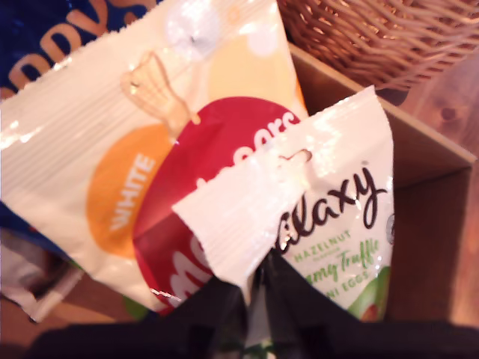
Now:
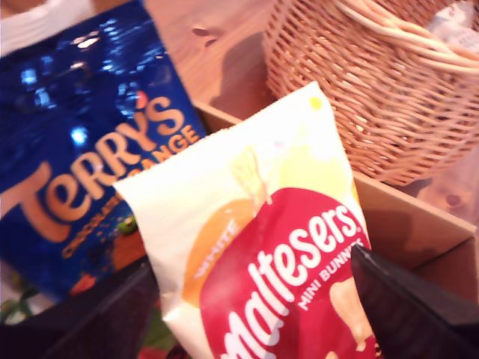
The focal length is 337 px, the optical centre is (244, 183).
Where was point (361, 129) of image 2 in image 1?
[376, 29]
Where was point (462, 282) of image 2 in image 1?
[448, 212]
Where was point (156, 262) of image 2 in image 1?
moved
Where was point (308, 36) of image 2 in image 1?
out of view
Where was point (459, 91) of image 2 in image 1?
out of view
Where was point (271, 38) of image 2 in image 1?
out of view
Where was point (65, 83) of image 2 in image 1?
out of view
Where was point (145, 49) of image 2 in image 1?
out of view
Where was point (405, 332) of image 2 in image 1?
on the gripper
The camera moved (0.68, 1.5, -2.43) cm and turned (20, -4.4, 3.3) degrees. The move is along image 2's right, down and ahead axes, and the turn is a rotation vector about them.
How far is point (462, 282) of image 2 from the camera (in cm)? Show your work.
Match in image 1: (448, 212)
Lens distortion: small
Corrected for the turn = (448, 212) rotated by (-20, 4.4, -3.3) degrees = (512, 330)
Parallax in x = 512 - 462 = 50 px
Pixels from centre = 512 - 244 = 268 px
Depth = (focal length * move right - pixels from centre * move ahead) / parallax = (337 * 0.68 - 268 * (-2.43)) / 50 = (229.16 - (-651.24)) / 50 = 880.4 / 50 = 17.6 cm
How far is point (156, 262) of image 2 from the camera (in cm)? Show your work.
Match in image 1: it moved, so can't triangulate
Depth by eye ~ 11.0 cm
